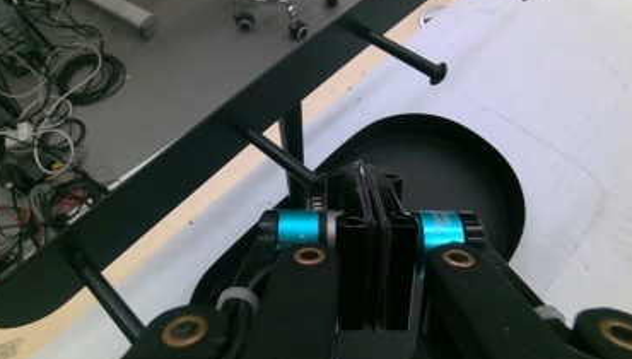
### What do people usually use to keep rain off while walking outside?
An umbrella

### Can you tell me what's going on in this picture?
A black robot gripper with bright blue parts is held closed over a white surface, next to a black rack with pegs and a dark rounded tray, with tangled cables on the floor beyond.

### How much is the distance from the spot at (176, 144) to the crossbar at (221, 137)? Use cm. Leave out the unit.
1.7

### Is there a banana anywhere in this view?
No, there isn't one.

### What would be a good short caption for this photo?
Robot gripper beside a black pegged rack

